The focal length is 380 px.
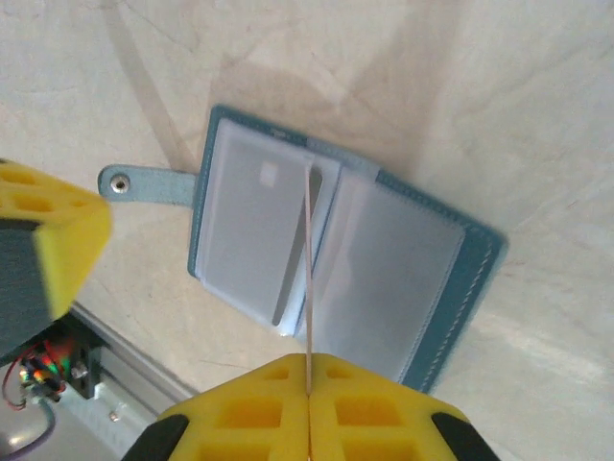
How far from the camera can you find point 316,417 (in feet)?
0.205

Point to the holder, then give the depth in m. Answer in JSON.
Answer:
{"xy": [384, 259], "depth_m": 0.152}

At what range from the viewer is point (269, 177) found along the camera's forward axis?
7.01 inches

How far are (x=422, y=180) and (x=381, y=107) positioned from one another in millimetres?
35

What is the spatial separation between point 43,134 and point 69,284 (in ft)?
0.765

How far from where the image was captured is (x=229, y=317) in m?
0.231

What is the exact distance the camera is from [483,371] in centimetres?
15.9

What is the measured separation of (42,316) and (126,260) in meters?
0.164

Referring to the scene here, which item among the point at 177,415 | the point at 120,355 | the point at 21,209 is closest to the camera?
the point at 177,415

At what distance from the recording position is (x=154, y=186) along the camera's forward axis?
8.36 inches

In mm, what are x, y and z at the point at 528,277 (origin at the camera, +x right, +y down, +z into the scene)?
(86, 17, 142)

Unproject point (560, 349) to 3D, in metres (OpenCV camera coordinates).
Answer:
(0.098, 0.045, 0.142)

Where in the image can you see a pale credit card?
(309, 279)

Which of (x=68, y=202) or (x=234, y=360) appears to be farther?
(x=234, y=360)

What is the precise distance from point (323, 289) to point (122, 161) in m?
0.165

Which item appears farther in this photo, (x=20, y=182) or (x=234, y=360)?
(x=234, y=360)

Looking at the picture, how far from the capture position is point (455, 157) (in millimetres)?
146

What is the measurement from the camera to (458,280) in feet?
0.436

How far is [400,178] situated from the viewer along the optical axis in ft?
0.519
